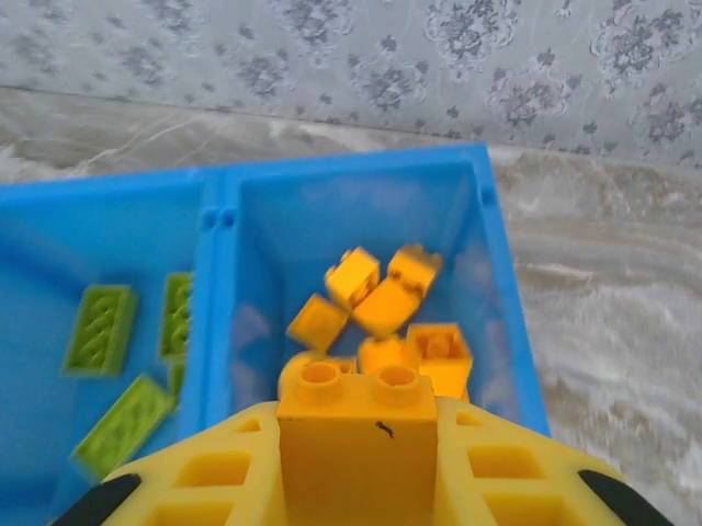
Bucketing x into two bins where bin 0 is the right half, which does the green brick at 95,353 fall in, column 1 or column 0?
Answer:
column 1
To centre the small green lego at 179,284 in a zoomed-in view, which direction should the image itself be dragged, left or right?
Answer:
right
